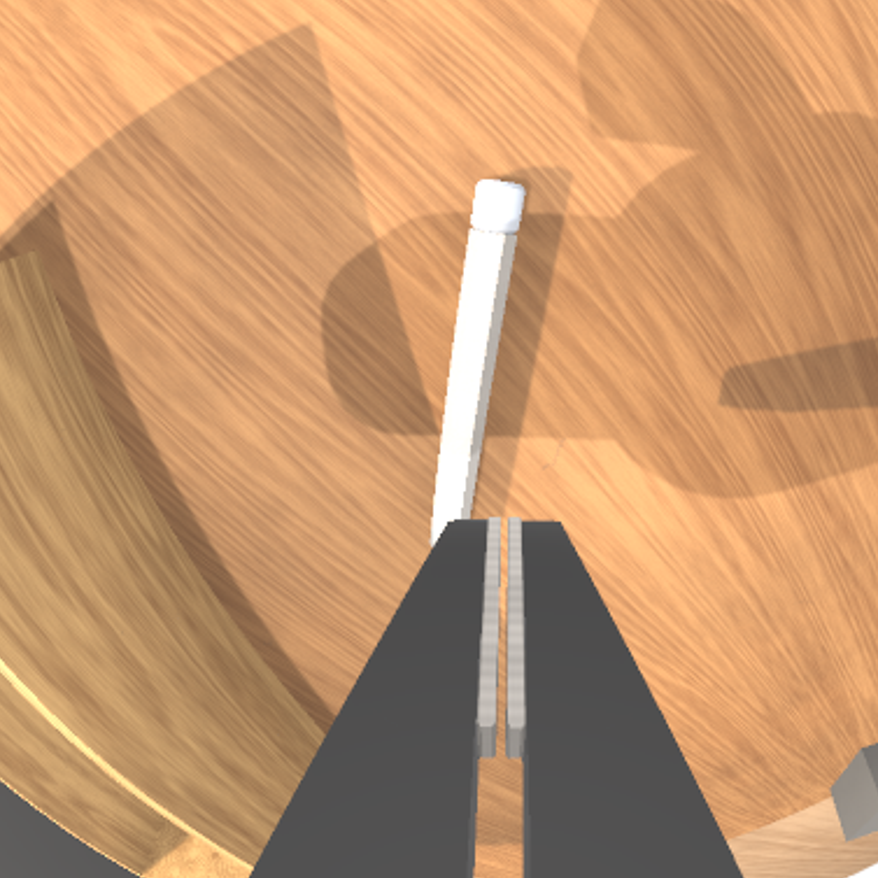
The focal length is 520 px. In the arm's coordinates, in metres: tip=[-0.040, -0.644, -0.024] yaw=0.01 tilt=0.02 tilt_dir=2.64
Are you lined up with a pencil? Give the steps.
Pencil: at (476, 345)
Going straight down, the gripper lands at: (509, 431)
Error right in the image ≈ -0.007 m
Error up in the image ≈ 0.023 m
Image right, in the arm's axes = (cos(yaw), sin(yaw)) = (cos(0.01), sin(0.01)) = (1.000, 0.010)
Image up, in the arm's axes = (-sin(yaw), cos(yaw)) = (-0.010, 1.000)
Move = error right * image right + error up * image up = -0.007 * (1.000, 0.010) + 0.023 * (-0.010, 1.000) = (-0.007, 0.023) m
Target = tip + move = (-0.040, -0.644) + (-0.007, 0.023) = (-0.047, -0.621) m
Distance to move = sqrt((-0.007)^2 + 0.023^2) = 0.024 m
Lined up (within 0.02 m)? 0.024 >= 0.02, so no
